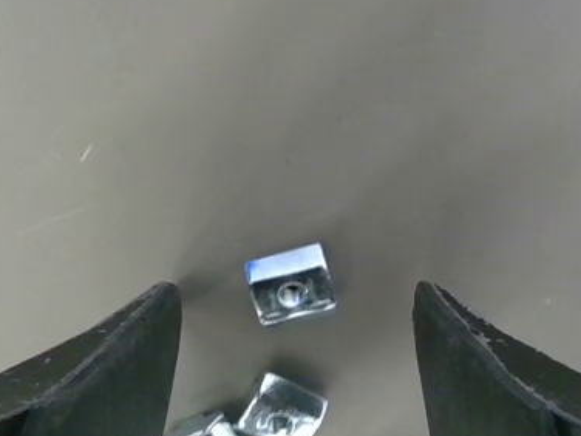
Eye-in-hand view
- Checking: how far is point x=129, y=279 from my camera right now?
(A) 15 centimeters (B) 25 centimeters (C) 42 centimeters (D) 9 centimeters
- A
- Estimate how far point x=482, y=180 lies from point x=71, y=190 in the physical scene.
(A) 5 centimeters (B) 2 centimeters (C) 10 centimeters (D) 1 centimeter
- C
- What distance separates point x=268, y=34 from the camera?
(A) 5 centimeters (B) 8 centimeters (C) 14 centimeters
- C
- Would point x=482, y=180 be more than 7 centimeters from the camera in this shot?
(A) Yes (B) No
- A
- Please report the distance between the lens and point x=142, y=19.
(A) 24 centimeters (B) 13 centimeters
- B
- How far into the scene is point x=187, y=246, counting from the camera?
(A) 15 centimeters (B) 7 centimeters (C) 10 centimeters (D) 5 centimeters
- A
